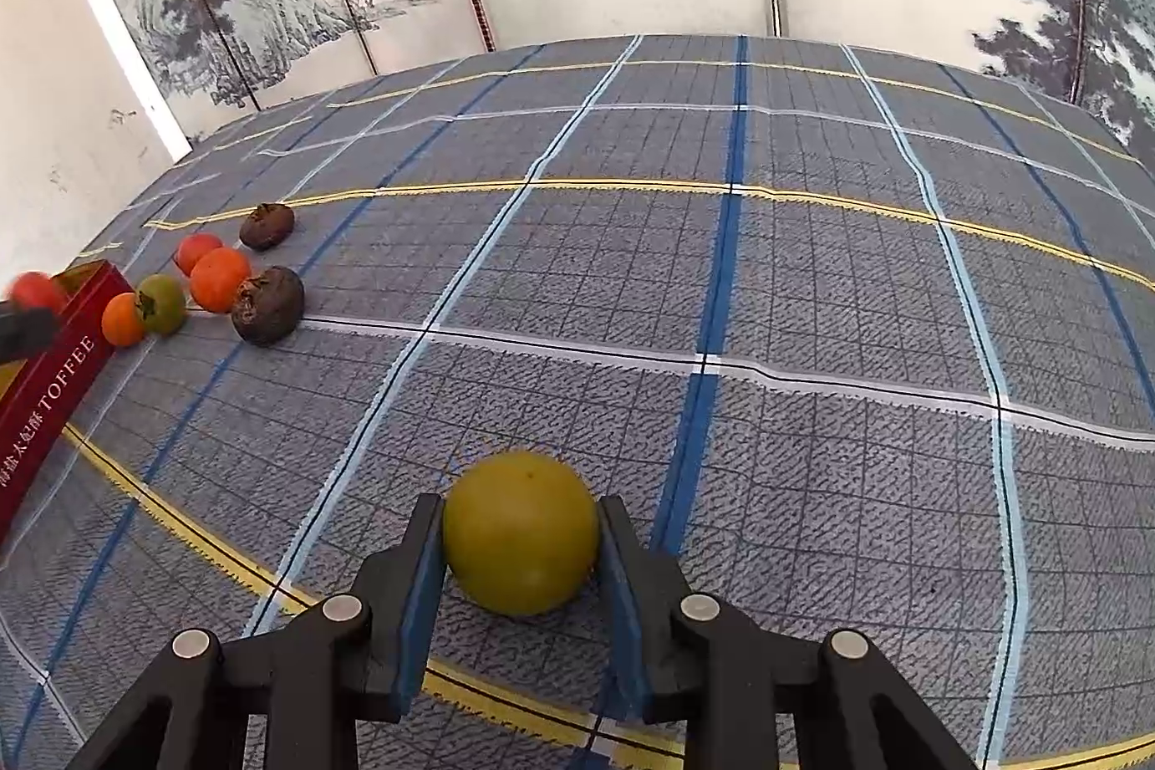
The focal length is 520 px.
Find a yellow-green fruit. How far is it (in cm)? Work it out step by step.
Location: (519, 517)
Opposite edges: (443, 533), (597, 533)
Apparent size = 597 − 443 = 154 px
True size ≈ 3.1 cm
Distance = focal length × true size / apparent size = 520 × 3.1 / 154 = 10.5 cm
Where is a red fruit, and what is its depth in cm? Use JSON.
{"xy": [194, 246], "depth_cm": 28.8}
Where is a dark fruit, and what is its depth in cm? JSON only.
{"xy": [268, 306], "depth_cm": 21.4}
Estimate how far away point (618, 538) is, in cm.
9.3
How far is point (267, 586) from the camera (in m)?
0.141
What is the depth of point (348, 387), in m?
0.191
